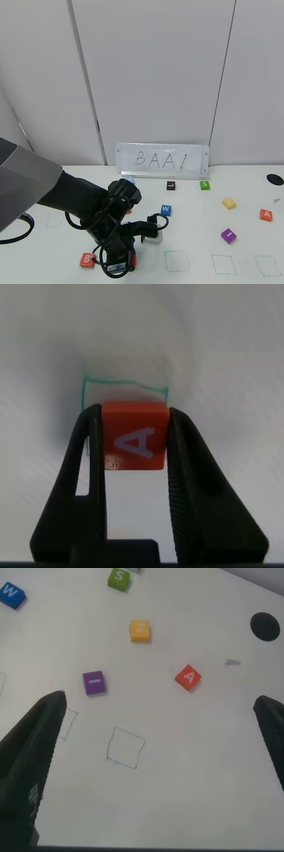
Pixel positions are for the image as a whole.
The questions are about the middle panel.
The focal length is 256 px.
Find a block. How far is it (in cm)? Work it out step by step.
Location: (134, 438)
Endpoints: (135, 401), (135, 469)
Span in pixels = 469 − 401 = 68 px
Actual span ≈ 3.2 cm
Depth = focal length × actual span / span in pixels = 256 × 3.2 / 68 = 12.0 cm
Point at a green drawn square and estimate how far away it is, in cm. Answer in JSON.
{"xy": [127, 382], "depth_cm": 12.0}
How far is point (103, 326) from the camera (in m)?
0.110
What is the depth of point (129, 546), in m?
0.062
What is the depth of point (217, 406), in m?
0.125
